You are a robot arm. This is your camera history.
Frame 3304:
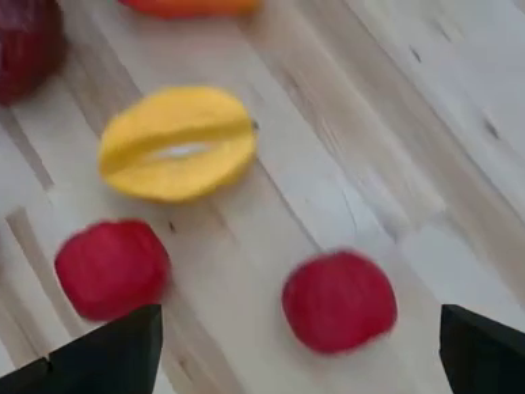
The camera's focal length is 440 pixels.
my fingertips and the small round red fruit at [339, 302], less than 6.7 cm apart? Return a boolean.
false

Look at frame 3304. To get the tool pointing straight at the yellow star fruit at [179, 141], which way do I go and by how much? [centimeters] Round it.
6 to the left / 2 up

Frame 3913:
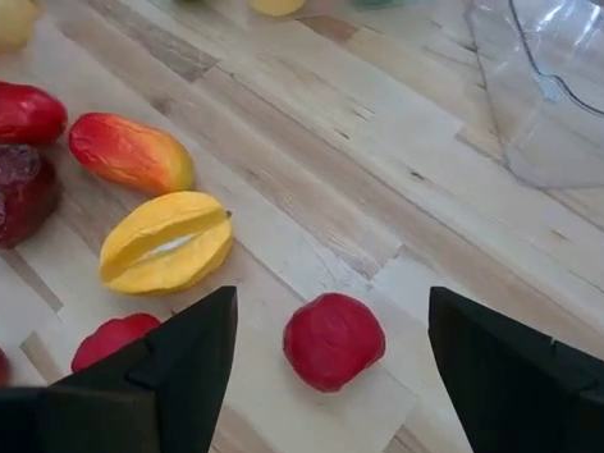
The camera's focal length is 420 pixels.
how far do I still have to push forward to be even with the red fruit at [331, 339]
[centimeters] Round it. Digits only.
12

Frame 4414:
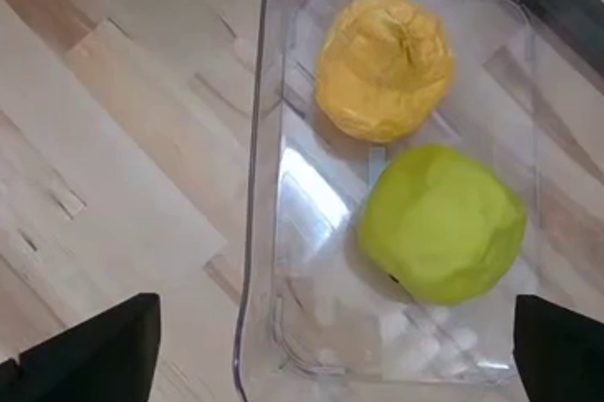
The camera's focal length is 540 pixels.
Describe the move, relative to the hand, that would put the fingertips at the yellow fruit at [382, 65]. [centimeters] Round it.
3 to the right / 4 up / 17 forward

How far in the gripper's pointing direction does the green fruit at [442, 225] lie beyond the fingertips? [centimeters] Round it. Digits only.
12

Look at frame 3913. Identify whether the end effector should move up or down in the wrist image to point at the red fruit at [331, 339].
down

